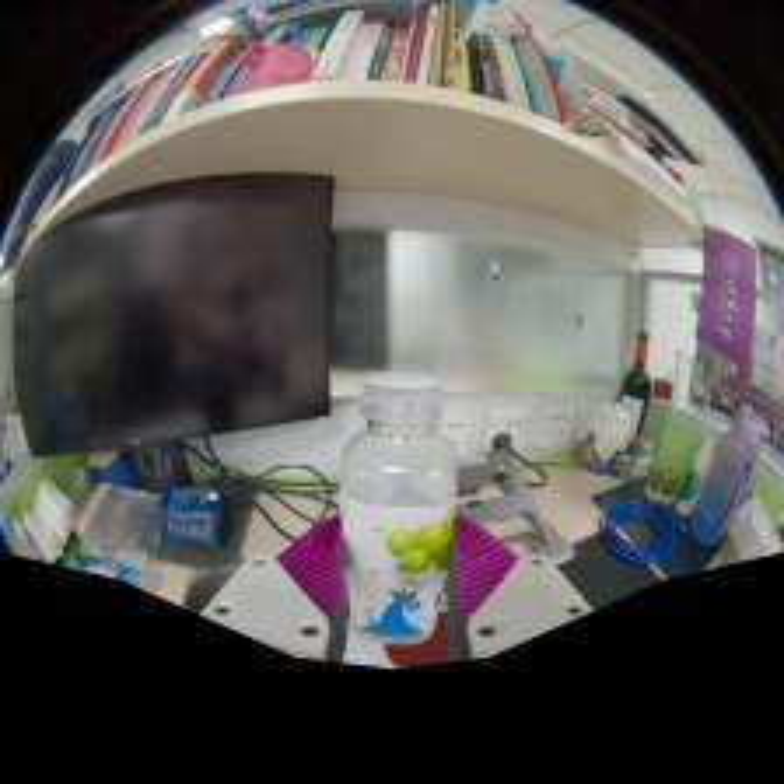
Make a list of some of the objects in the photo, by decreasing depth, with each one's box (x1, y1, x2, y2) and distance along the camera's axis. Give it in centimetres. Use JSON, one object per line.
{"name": "dark wine bottle", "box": [620, 332, 651, 434], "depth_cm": 47.3}
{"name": "blue snack packet", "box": [161, 483, 224, 546], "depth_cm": 32.2}

